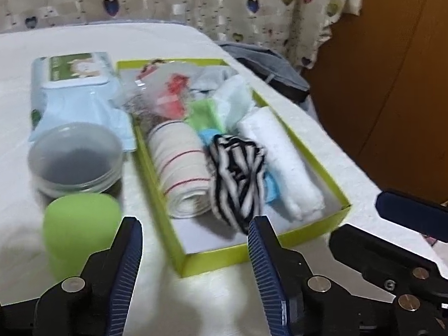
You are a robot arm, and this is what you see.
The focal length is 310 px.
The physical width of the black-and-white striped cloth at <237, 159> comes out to 38 mm.
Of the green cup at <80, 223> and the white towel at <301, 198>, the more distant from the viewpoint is the white towel.
